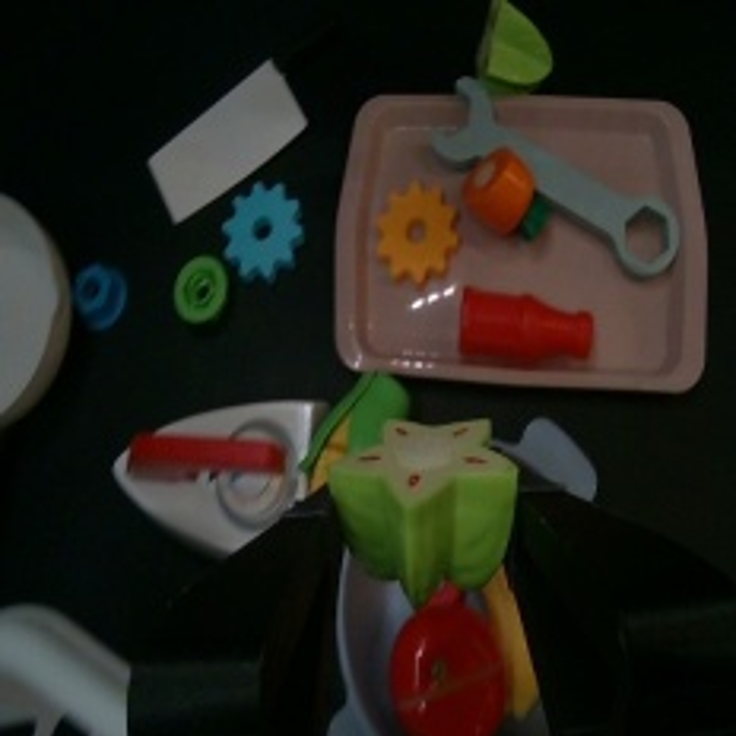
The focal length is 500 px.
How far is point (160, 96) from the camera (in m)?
0.360
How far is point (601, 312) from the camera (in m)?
0.299
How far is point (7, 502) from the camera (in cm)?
31.1
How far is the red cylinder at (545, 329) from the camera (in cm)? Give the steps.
Actual size: about 7.3 cm
Opposite edges: (462, 321), (591, 334)
Size in the image = sqrt((591 - 462)^2 + (334 - 321)^2) = 130 px
Distance from the camera = focal length * actual size / size in the image = 500 * 7.3 / 130 = 28.1 cm
